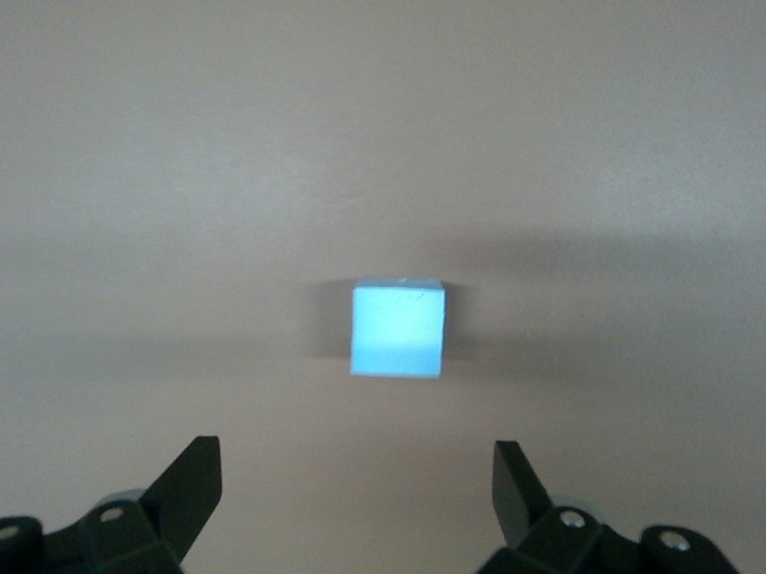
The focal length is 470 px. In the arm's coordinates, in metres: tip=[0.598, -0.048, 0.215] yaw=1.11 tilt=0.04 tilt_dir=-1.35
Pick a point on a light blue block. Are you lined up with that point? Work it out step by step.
Light blue block: pixel (397, 337)
Where the gripper would land: (378, 360)
Gap right in the picture ≈ 0.013 m
Gap up in the picture ≈ 0.016 m
Picture right, in the arm's axes = (cos(yaw), sin(yaw)) = (cos(1.11), sin(1.11)) = (0.445, 0.896)
Picture up, in the arm's axes = (-sin(yaw), cos(yaw)) = (-0.896, 0.445)
Move = gap right × picture right + gap up × picture up = 0.013 × (0.445, 0.896) + 0.016 × (-0.896, 0.445) = (-0.009, 0.019) m
Target = tip + move = (0.598, -0.048) + (-0.009, 0.019) = (0.589, -0.029) m
Distance to move = √((-0.009)² + 0.019²) = 0.021 m
Lined up (within 0.02 m)? 0.021 ≥ 0.02, so no
